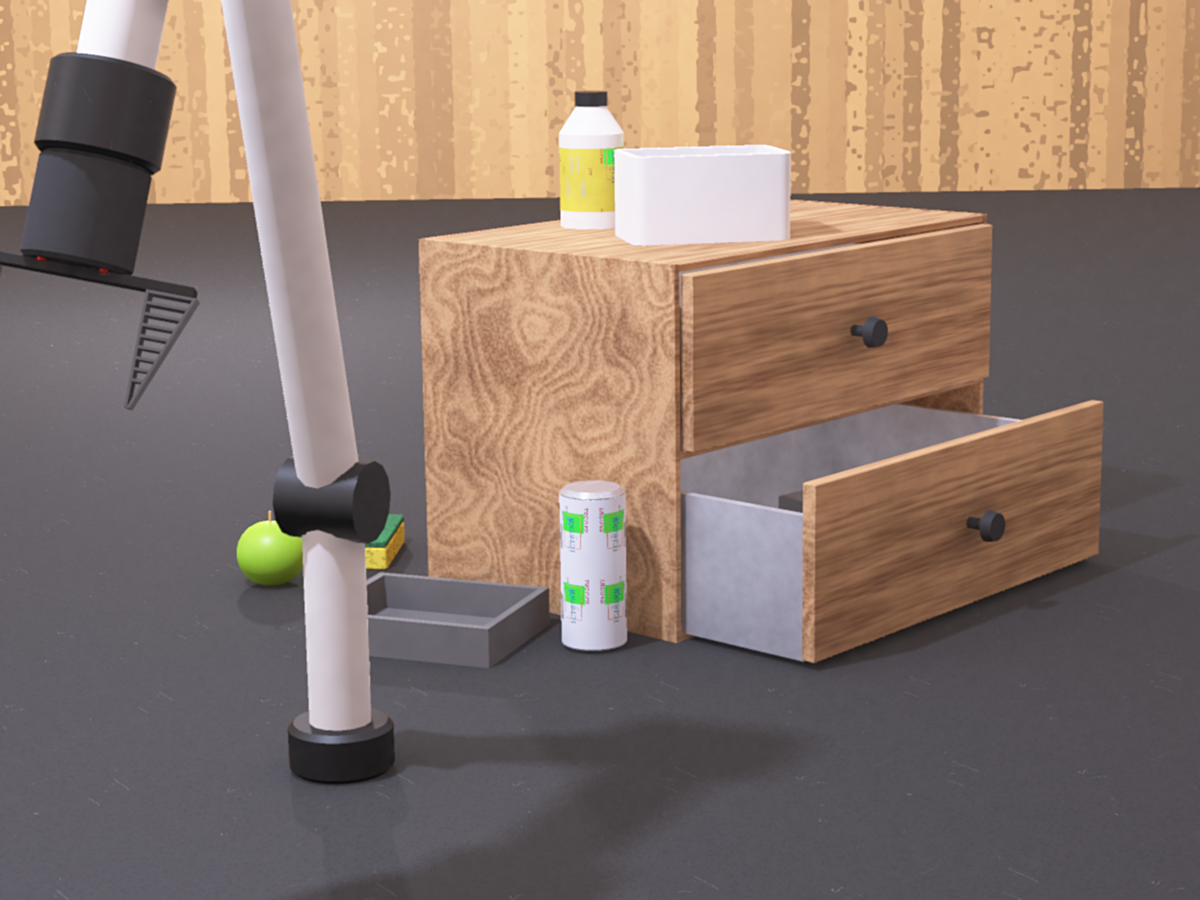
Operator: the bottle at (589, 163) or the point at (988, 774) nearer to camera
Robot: the point at (988, 774)
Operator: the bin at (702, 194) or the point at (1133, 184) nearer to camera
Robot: the bin at (702, 194)
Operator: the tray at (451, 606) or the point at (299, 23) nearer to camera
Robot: the tray at (451, 606)
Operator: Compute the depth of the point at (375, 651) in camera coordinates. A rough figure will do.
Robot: around 1.9 metres
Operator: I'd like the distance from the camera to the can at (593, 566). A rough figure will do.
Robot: around 1.8 metres
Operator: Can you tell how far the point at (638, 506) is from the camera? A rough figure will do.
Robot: around 1.9 metres
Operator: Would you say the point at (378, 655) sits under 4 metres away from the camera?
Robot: yes
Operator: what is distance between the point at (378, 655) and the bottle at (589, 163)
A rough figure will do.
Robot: around 0.5 metres
